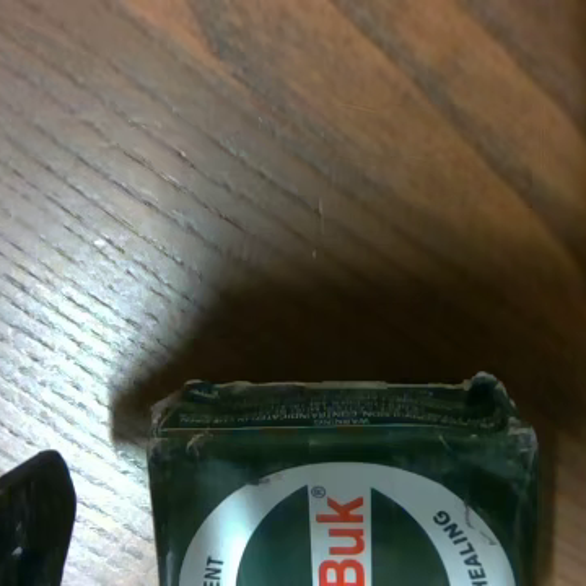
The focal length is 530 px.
Question: What two moves in the plane perpendicular to the gripper's axis would put the TCP in line with the teal packet?
Answer: 0.2 centimetres to the right, 1.0 centimetres up

